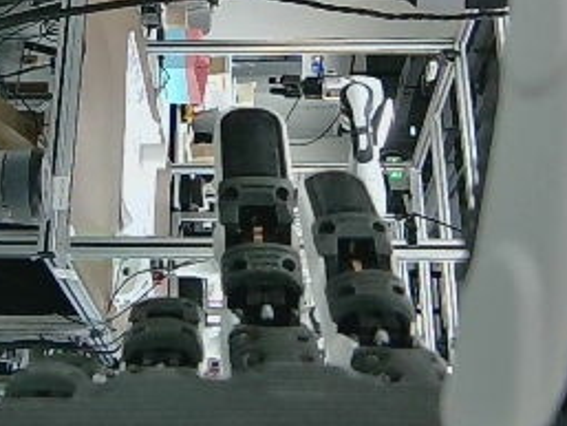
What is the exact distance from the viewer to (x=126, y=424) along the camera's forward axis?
0.442 feet

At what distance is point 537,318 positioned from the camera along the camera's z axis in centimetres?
9.5

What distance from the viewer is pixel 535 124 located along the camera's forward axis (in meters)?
0.10

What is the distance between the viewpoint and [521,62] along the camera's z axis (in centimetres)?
10.9

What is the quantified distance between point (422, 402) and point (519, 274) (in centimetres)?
5.5

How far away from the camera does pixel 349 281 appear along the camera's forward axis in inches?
10.43

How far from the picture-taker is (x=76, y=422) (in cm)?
13.1

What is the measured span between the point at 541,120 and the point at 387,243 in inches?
6.84

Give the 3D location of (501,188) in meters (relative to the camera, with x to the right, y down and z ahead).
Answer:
(0.021, -0.003, 0.102)

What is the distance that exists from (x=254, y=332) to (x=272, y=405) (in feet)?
0.29

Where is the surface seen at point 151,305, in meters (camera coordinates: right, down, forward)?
(-0.032, 0.022, 0.249)

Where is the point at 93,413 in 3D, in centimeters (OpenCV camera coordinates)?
(-2.4, 2.6, 13.3)

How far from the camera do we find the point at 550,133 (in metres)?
0.10

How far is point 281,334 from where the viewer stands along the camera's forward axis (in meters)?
0.23

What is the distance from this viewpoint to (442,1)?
523mm
